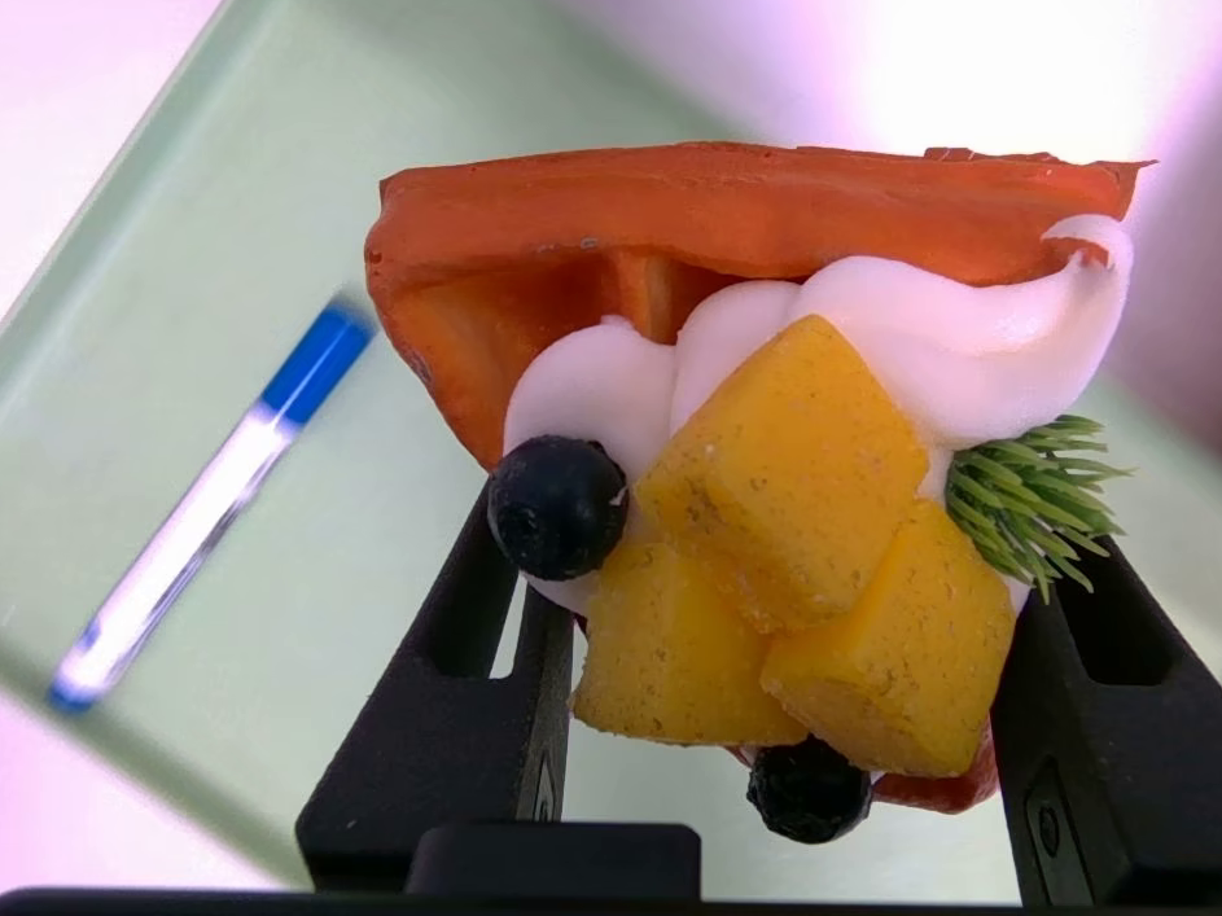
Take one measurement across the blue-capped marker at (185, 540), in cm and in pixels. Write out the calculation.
Real span ≈ 14.9 cm
Edges: (60, 709), (358, 308)
Span in pixels = √((358 - 60)² + (709 - 308)²) = 500 px
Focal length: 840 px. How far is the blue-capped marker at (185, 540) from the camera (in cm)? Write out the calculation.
Depth = focal length · real span / span in pixels = 840 · 14.9 / 500 = 25.0 cm
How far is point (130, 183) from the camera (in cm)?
26.1
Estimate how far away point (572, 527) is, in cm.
7.9
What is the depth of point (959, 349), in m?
0.082
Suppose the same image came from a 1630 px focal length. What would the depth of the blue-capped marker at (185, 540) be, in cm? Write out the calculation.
Depth = focal length · real span / span in pixels = 1630 · 14.9 / 500 = 48.6 cm
